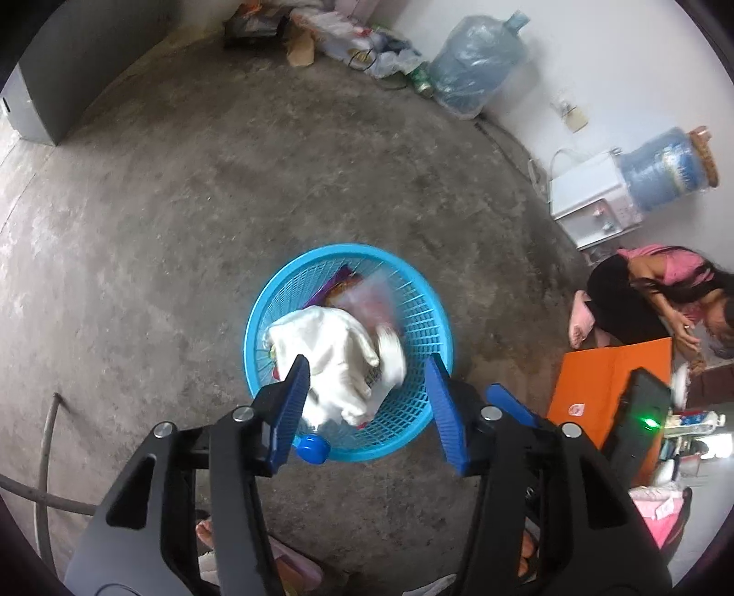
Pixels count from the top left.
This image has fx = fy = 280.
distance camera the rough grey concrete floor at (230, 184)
19.4 in
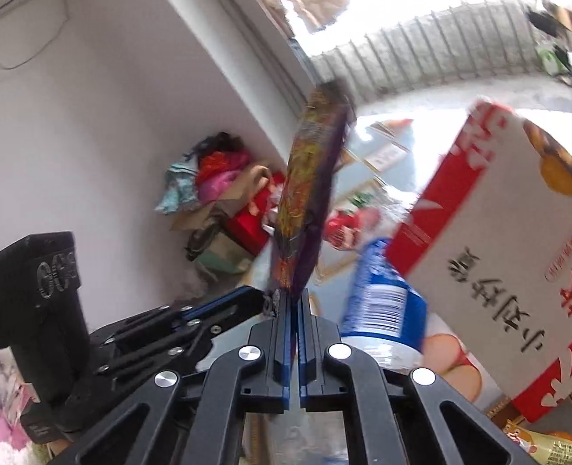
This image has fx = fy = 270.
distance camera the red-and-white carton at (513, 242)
4.4 in
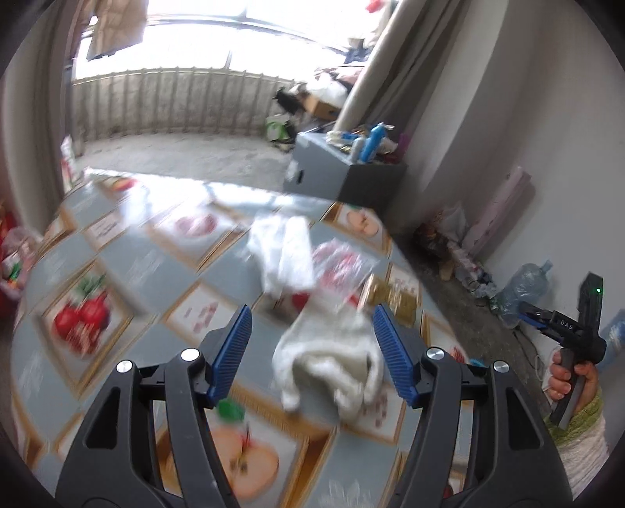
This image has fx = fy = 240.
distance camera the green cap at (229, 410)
6.4 in
